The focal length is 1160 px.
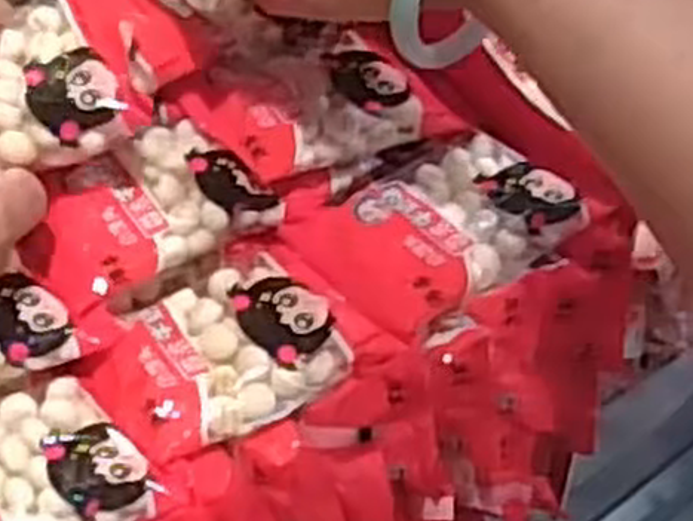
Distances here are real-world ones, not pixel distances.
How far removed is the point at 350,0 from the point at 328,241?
0.108 m

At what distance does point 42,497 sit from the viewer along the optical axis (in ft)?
1.268

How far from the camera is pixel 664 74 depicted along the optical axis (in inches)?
13.04

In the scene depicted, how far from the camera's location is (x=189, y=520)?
395 millimetres

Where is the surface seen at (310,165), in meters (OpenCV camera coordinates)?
(-0.015, -0.039, 0.475)

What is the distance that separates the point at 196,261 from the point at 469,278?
4.39 inches

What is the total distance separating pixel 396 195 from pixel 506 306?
2.47 inches

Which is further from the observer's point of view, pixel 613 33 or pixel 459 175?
pixel 459 175

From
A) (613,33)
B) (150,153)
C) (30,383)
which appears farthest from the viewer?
(150,153)

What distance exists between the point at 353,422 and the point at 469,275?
0.072 m

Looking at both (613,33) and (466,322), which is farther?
(466,322)

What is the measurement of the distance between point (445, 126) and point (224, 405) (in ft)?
0.537

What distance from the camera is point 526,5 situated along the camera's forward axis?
1.144 feet

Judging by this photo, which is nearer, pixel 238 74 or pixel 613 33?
pixel 613 33

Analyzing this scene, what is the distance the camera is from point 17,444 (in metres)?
0.405

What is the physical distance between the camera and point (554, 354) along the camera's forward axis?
0.485 meters

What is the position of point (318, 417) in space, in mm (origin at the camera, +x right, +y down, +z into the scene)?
(-11, 58, 435)

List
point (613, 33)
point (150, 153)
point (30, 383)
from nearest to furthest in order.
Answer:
point (613, 33) < point (30, 383) < point (150, 153)

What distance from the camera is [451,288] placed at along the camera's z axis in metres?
0.442

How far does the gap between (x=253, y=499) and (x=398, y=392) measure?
0.066m

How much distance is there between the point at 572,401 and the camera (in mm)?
521

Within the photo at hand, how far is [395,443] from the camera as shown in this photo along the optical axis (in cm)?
45.4

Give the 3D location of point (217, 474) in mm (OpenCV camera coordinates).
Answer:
(-45, 74, 405)
